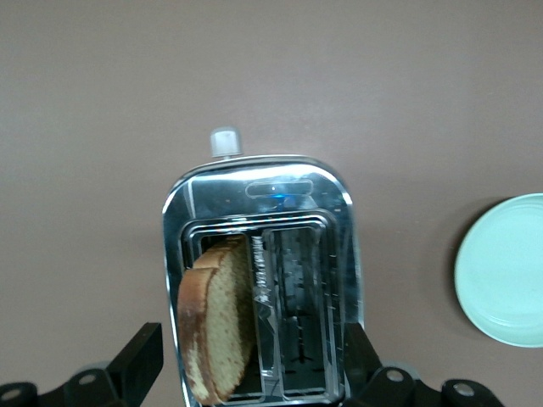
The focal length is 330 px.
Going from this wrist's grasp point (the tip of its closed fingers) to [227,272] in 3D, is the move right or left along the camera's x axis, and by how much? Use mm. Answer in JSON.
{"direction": "left", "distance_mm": 25}

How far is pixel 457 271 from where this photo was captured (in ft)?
1.359

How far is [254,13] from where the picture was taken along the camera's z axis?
40.3 cm

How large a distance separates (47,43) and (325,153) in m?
0.379

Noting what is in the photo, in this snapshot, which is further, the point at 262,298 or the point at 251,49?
the point at 251,49

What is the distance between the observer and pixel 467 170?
417 millimetres

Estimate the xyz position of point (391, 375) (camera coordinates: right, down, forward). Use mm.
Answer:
(38, 54, 105)

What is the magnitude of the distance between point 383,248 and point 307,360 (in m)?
0.208

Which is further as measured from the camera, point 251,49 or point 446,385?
point 251,49

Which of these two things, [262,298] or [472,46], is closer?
[262,298]

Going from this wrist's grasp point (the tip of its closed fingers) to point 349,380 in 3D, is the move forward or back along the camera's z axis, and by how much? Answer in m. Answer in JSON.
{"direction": "back", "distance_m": 0.029}

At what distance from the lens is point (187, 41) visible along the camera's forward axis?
40.9 centimetres

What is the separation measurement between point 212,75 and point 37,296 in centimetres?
38.4

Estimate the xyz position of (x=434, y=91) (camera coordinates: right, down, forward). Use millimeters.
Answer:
(201, -145, 408)

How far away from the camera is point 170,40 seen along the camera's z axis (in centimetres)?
40.9

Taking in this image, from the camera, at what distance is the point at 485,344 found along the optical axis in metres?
0.442

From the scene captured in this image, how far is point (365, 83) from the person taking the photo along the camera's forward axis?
40.9 cm

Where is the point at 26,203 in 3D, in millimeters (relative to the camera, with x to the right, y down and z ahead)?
(-332, -4, 437)

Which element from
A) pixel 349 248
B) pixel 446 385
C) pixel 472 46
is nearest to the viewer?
pixel 446 385

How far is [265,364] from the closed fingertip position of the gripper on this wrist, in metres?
0.116

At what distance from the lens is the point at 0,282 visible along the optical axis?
450mm

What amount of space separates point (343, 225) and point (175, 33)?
332mm

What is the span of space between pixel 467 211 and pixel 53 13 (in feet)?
1.912

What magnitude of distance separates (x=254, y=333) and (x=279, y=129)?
246 mm

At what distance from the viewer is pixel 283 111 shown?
0.415 m

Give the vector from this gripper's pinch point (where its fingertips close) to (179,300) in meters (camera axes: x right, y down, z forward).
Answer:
(-0.051, -0.002, 0.047)

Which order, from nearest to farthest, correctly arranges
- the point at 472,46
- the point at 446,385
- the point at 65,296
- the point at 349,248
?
1. the point at 446,385
2. the point at 349,248
3. the point at 472,46
4. the point at 65,296
